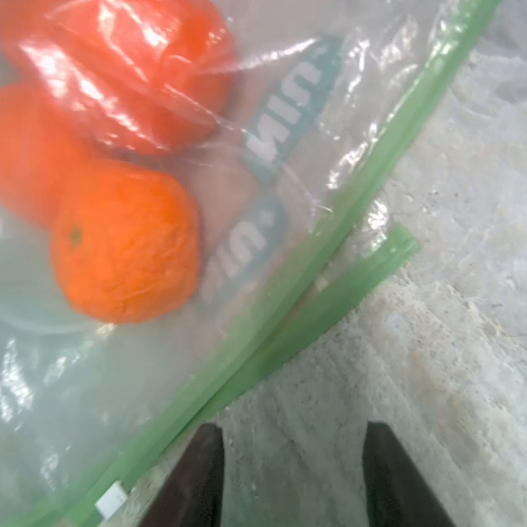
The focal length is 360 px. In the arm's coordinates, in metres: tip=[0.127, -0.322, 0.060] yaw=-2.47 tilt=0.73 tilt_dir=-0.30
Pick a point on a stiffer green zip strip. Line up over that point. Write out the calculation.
Stiffer green zip strip: pixel (368, 168)
Where the gripper would land: (356, 377)
Gap right in the picture ~ 0.007 m
Gap up in the picture ~ 0.078 m
Picture right, in the arm's axes = (cos(yaw), sin(yaw)) = (cos(-2.47), sin(-2.47)) = (-0.783, -0.622)
Picture up, in the arm's axes = (-sin(yaw), cos(yaw)) = (0.622, -0.783)
Move = gap right * picture right + gap up * picture up = 0.007 * (-0.783, -0.622) + 0.078 * (0.622, -0.783) = (0.043, -0.065) m
Goal = tip + move = (0.127, -0.322) + (0.043, -0.065) = (0.170, -0.387) m
Length of the move = sqrt(0.043**2 + (-0.065)**2) = 0.078 m
Lined up before the move (within 0.02 m)? 0.078 >= 0.02, so no
